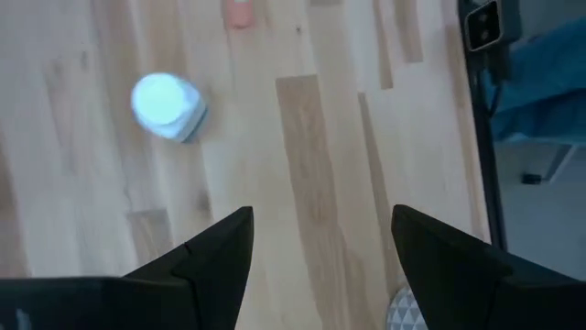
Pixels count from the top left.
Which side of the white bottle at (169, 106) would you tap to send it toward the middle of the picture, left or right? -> left
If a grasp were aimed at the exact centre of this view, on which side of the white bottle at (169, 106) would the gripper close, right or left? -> right
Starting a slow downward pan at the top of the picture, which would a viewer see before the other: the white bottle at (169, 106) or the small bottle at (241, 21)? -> the small bottle
